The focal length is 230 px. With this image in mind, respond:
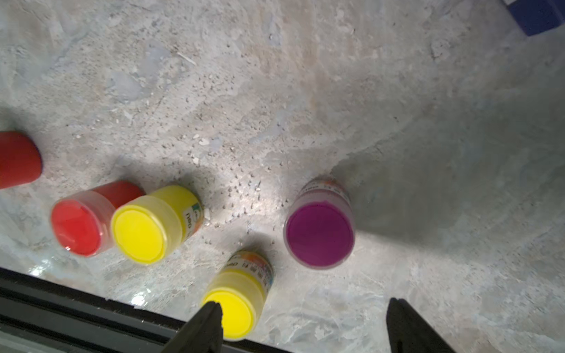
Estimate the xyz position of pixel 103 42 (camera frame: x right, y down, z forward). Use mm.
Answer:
(-98, -69, 136)

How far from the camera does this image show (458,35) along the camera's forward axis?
0.338ft

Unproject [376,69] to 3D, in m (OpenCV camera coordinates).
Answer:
(0.047, -0.049, 0.113)

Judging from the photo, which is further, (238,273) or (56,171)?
(56,171)

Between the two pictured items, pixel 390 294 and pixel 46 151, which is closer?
pixel 390 294

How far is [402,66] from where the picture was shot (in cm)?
11.0

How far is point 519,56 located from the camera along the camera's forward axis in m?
0.10

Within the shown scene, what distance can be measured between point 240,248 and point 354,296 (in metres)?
0.08

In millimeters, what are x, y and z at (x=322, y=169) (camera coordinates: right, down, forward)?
(23, -3, 129)

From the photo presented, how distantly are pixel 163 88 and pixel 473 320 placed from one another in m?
0.23

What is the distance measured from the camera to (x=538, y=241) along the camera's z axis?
0.12m

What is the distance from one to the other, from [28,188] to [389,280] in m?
0.25

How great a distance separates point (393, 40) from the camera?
0.11m

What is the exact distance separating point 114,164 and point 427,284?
0.21 m

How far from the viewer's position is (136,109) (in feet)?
0.47

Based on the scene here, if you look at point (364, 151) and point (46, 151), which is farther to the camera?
point (46, 151)

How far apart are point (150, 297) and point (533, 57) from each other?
0.27 meters

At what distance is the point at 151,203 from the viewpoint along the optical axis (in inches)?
4.91

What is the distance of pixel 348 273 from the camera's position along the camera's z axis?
142mm

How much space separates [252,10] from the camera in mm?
117

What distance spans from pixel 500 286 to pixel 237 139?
17.3cm
